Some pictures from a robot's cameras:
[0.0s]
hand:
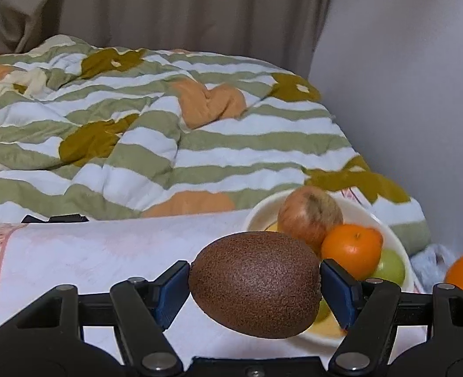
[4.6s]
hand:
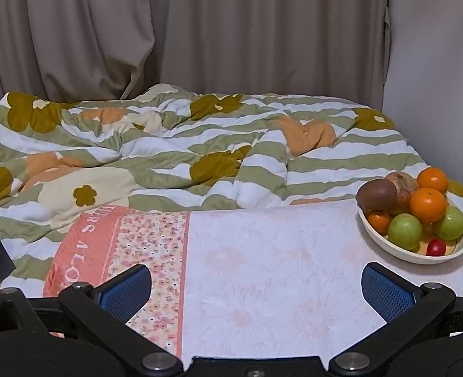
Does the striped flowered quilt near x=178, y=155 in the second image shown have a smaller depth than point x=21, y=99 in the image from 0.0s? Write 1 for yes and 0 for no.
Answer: 0
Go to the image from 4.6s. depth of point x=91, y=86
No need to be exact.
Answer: 136 cm
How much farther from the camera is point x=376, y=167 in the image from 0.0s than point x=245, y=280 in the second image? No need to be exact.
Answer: 60 cm
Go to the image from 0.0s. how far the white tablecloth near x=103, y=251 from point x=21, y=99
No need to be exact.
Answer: 69 cm
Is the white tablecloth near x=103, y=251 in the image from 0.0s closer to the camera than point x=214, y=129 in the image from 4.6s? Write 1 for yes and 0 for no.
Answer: 1
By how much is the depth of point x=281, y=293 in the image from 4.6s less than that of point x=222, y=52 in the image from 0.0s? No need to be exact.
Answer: 99 cm
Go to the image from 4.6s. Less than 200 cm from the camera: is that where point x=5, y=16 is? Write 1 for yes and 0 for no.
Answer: 1
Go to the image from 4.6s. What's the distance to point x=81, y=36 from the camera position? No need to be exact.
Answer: 122 cm
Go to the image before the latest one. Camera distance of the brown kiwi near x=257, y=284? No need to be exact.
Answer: 13 cm
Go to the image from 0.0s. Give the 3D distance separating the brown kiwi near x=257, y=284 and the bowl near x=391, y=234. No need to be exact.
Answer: 30 cm
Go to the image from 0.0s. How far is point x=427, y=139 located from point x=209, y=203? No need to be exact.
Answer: 63 cm
